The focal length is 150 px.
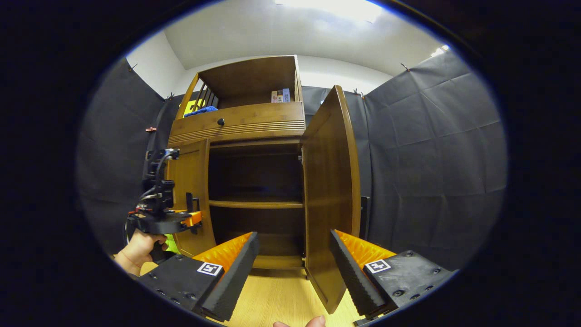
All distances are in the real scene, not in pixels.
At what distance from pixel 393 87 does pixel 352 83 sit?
93.5cm

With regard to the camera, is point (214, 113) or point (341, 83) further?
point (341, 83)

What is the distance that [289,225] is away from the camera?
74.9 centimetres

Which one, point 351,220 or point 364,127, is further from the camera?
point 364,127

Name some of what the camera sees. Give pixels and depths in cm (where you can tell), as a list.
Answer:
- shoe cabinet (241, 122): 46.3 cm
- books (281, 96): 75.5 cm
- light wooden floor (281, 295)

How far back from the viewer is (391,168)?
0.852 metres

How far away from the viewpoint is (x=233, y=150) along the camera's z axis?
1.784 feet

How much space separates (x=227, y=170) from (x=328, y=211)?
730 millimetres

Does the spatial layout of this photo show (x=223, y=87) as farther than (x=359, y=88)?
No

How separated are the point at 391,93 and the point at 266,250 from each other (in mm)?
1437

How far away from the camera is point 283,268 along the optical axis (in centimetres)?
40.8

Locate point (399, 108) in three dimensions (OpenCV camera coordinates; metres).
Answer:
(0.781, -0.478, 0.761)

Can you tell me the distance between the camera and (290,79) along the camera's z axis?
0.775 meters

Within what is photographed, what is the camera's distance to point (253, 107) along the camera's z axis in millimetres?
477

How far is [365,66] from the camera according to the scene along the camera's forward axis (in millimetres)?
1822

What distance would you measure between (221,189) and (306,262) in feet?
2.127

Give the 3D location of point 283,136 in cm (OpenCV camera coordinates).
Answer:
(-2.4, -11.0, 45.2)

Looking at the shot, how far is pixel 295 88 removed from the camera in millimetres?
821
